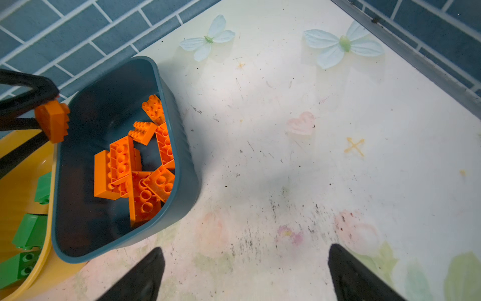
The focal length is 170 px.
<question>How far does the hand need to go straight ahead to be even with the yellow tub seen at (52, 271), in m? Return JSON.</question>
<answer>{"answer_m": 0.057}</answer>
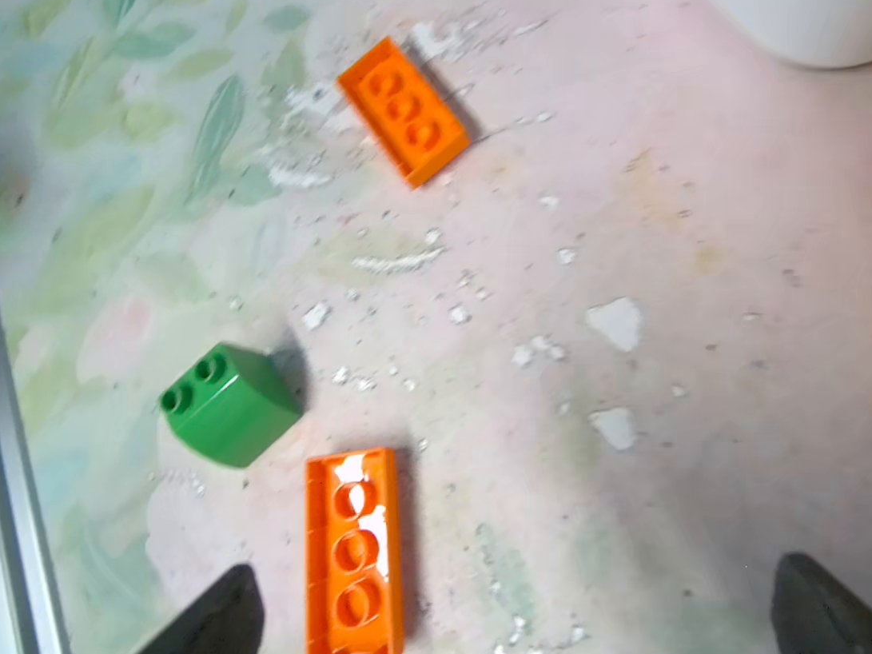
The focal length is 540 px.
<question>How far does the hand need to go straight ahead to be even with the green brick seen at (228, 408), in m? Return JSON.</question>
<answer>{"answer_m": 0.098}</answer>
